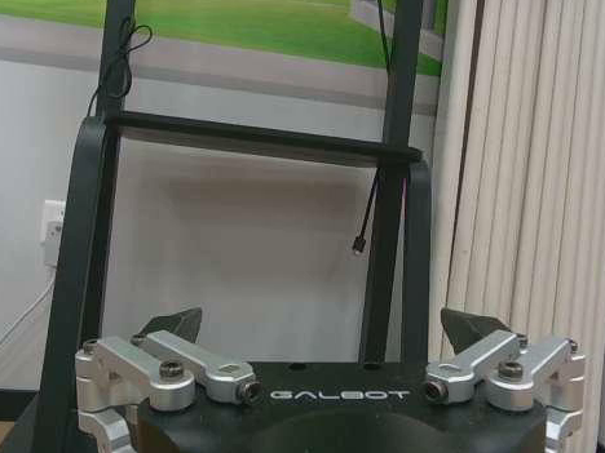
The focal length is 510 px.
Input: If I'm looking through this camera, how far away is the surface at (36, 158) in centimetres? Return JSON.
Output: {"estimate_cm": 95.8}
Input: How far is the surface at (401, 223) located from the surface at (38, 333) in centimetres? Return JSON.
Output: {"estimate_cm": 74.1}
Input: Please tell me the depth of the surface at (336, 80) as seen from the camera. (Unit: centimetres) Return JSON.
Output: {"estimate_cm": 104.2}
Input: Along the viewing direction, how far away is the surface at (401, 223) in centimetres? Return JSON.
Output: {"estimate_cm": 98.4}
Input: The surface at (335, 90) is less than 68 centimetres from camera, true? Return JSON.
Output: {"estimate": false}
